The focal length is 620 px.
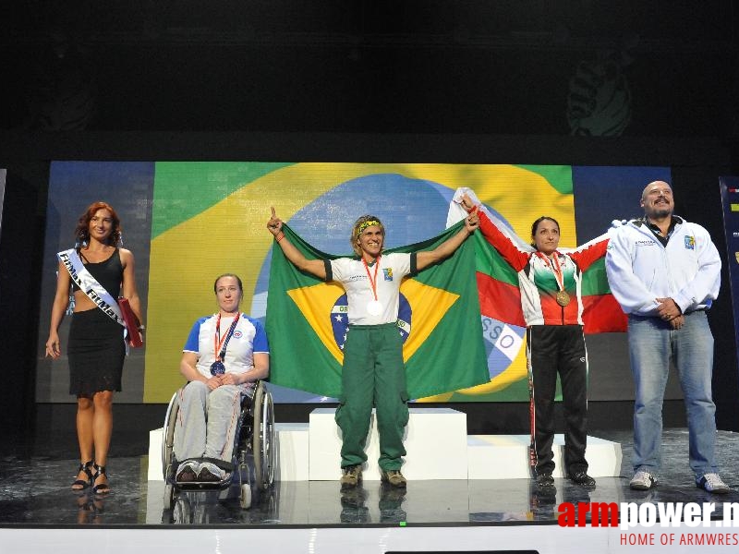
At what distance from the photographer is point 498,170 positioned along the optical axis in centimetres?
610

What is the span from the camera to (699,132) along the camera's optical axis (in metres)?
6.33

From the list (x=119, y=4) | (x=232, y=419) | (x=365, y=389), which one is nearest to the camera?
(x=232, y=419)

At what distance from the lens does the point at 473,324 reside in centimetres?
376

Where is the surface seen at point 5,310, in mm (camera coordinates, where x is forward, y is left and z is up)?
(5616, 3286, -304)

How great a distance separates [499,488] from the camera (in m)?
3.16

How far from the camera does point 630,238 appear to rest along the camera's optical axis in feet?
10.6

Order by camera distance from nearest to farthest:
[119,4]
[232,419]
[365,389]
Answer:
1. [232,419]
2. [365,389]
3. [119,4]

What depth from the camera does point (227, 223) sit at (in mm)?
5923

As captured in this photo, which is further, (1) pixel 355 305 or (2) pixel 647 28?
(2) pixel 647 28

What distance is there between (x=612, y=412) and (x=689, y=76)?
11.1 ft

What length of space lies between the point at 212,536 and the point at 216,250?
3.90 metres

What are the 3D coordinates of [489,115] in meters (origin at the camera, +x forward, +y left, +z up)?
(6.13, -1.17, 1.58)

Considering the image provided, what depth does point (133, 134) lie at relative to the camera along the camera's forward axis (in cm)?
604

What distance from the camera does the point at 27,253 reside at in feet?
19.3

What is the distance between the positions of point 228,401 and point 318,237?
324cm

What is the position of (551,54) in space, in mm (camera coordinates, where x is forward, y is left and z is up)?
(6029, -1757, 2149)

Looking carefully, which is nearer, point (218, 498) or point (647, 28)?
point (218, 498)

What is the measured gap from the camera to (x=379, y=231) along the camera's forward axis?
11.6 feet

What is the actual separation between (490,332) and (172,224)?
318 centimetres

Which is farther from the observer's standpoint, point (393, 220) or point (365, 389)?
point (393, 220)

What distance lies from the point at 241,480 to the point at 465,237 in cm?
189

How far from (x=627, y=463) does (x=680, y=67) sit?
4.16 m
